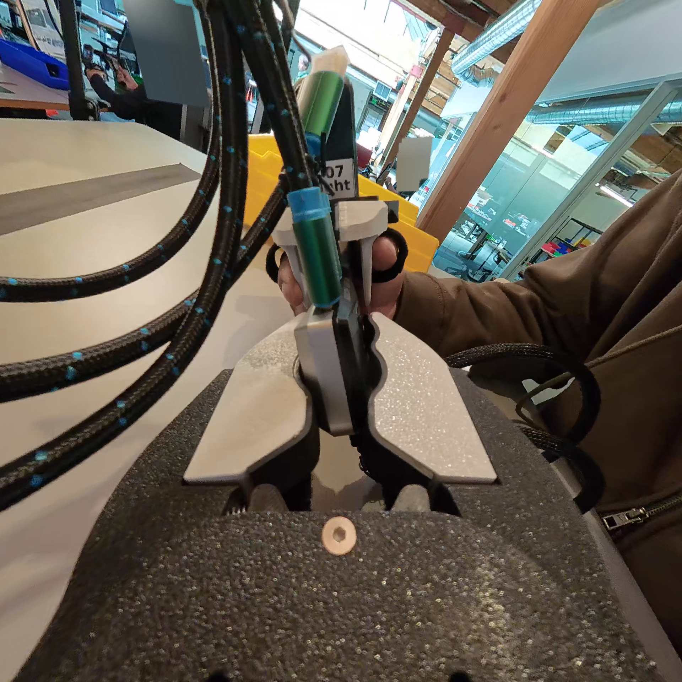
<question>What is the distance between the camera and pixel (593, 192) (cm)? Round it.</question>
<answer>363 centimeters</answer>
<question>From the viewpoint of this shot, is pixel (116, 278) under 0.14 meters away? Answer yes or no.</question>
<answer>yes</answer>
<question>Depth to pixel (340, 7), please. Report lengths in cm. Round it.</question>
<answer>465 centimeters</answer>
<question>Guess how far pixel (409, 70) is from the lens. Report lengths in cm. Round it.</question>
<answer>499 centimeters</answer>
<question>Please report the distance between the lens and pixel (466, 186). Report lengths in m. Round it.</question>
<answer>1.55 meters</answer>
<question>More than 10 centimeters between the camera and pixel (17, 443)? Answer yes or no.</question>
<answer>yes</answer>
